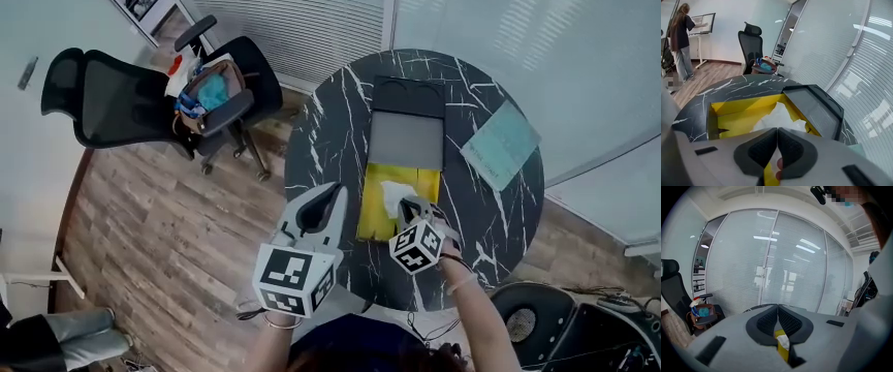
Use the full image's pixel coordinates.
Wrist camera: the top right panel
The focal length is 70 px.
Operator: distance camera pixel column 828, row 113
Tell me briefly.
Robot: About 203mm.
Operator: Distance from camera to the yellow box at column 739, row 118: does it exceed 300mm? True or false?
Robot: false
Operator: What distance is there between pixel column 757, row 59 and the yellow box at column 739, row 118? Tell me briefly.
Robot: ~756mm
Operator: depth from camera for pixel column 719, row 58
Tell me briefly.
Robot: Close to 1580mm.
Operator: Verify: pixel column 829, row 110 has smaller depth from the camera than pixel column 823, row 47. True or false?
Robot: true
